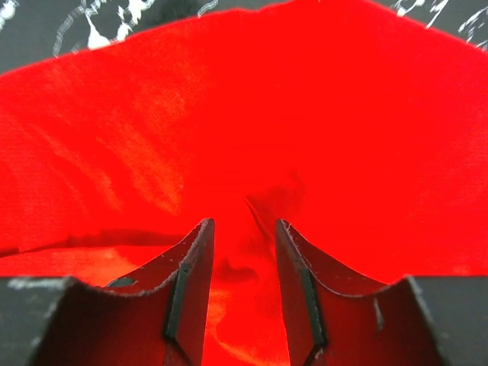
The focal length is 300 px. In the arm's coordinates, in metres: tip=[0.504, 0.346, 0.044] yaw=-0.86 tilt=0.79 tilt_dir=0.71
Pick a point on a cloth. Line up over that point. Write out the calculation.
Cloth: pixel (328, 116)
Spot straight below the gripper: (244, 216)
Offset right in the picture ≈ 0.046 m
Offset up in the picture ≈ 0.055 m
Picture right, in the arm's axes = (cos(yaw), sin(yaw)) = (cos(-0.86), sin(-0.86)) = (0.652, -0.758)
Picture up, in the arm's axes = (-sin(yaw), cos(yaw)) = (0.758, 0.652)
Move = offset right × picture right + offset up × picture up = 0.046 × (0.652, -0.758) + 0.055 × (0.758, 0.652) = (0.072, 0.001) m
Goal = tip + move = (0.504, 0.346) + (0.072, 0.001) = (0.576, 0.347) m
Distance to move = √(0.072² + 0.001²) = 0.072 m
Lined up before moving (within 0.02 m)? 0.072 ≥ 0.02, so no
